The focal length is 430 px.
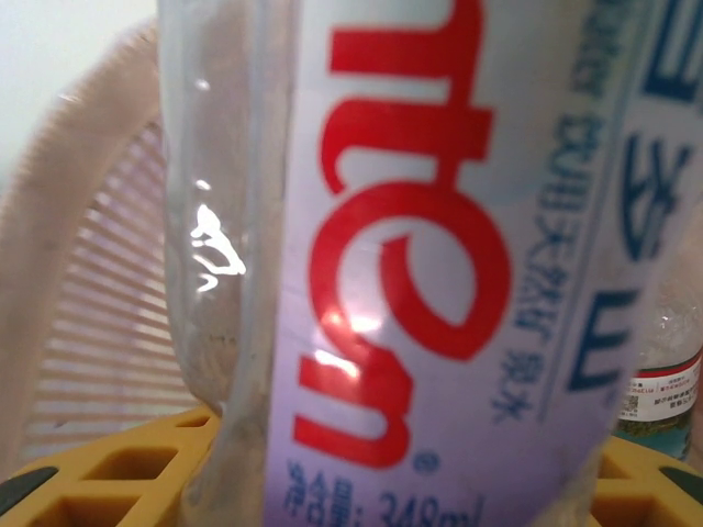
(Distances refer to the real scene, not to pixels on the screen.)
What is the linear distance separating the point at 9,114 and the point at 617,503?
0.475 meters

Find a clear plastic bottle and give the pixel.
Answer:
(438, 264)

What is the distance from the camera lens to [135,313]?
147 millimetres

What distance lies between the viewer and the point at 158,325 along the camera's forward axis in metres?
0.157

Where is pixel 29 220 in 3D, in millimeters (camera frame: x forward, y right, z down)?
(113, -85, -11)

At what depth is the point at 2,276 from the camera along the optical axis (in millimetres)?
107

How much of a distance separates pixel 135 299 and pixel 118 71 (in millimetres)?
72

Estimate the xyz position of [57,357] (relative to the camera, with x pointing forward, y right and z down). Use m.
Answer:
(0.118, -0.081, 0.026)

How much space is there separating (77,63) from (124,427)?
0.314 metres

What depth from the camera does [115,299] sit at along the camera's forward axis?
139 mm

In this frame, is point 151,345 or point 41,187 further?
point 151,345

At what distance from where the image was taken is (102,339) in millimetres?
133

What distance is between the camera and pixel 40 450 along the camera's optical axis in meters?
0.111

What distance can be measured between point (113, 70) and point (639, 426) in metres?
0.236

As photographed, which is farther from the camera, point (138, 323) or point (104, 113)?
point (138, 323)

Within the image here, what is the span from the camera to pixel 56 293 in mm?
119

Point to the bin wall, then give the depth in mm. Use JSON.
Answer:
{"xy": [88, 286], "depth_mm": 129}

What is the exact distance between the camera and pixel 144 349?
15.0 cm

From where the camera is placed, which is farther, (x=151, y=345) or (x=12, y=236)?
(x=151, y=345)
